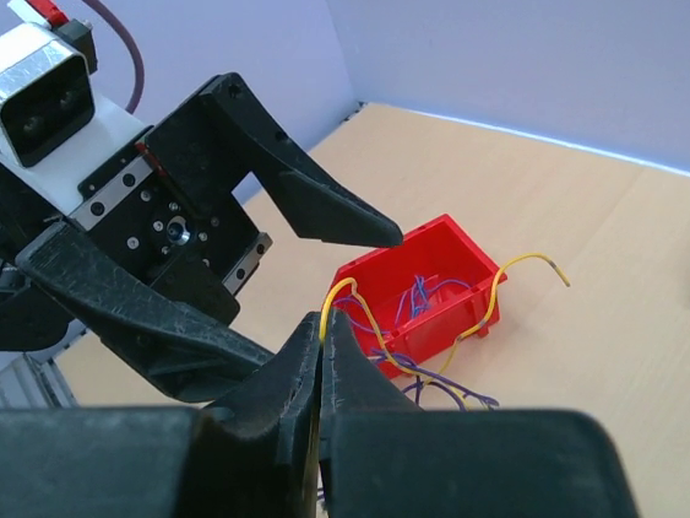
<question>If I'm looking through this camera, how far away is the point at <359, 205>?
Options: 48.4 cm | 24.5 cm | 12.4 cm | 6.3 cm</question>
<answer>24.5 cm</answer>
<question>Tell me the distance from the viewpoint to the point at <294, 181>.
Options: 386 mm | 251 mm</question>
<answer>251 mm</answer>
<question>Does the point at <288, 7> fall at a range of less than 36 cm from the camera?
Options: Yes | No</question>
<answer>No</answer>
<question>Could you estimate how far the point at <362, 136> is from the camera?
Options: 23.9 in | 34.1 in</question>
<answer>34.1 in</answer>
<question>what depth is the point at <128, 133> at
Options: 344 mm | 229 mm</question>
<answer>229 mm</answer>
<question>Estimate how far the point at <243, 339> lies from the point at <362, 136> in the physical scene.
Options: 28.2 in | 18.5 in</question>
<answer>28.2 in</answer>
